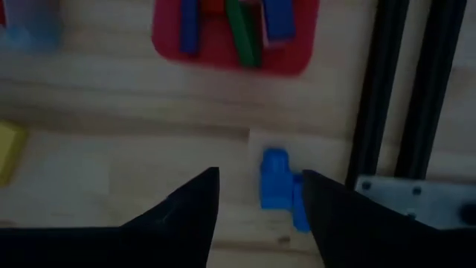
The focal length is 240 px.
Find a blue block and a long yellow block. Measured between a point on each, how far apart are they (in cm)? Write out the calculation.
Blue block: pixel (277, 174), depth: about 24.6 cm
Long yellow block: pixel (13, 134), depth: about 25.2 cm
Gap in the image plane: about 27.8 cm
Depth gap = 25.2 - 24.6 = 0.6 cm
Total distance = sqrt(gap in the image plane^2 + depth gap^2) = sqrt(27.8^2 + 0.6^2) = 27.8 cm
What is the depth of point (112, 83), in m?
0.26
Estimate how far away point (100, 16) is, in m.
0.25
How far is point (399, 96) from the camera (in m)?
0.26
